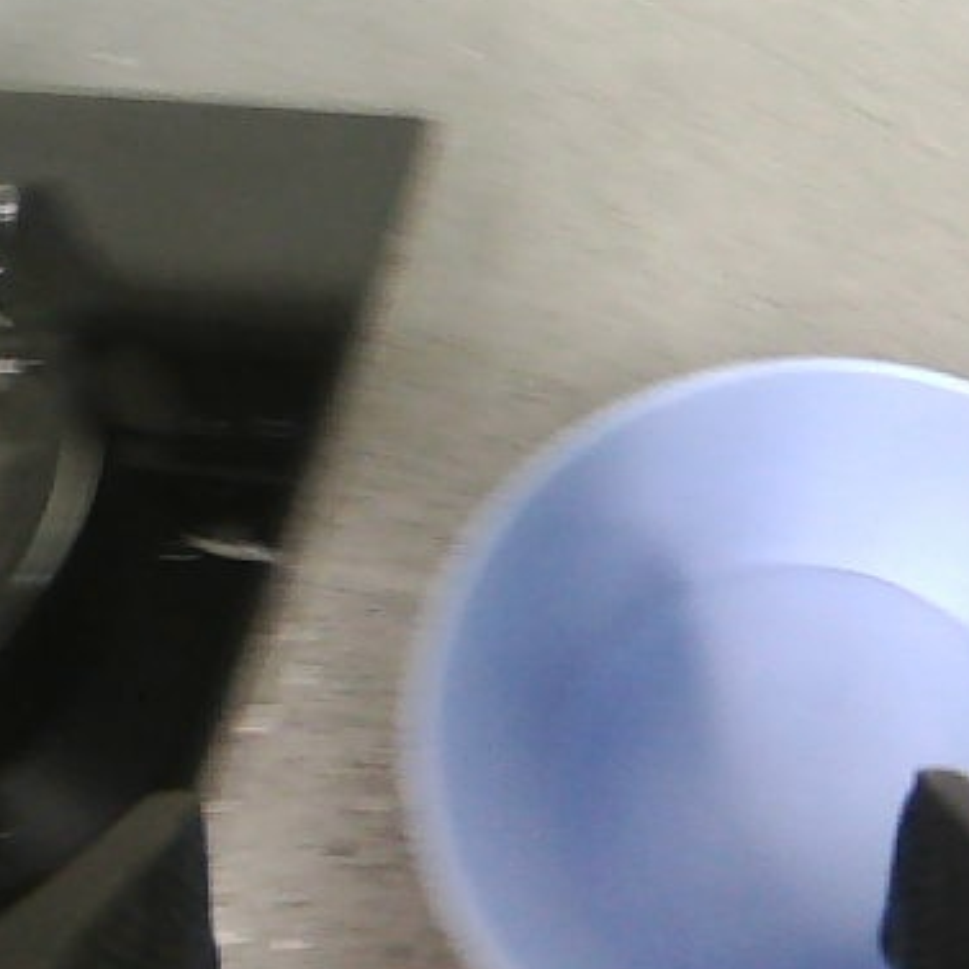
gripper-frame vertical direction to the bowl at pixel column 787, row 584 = down
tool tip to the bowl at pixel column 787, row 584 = 18.9 cm
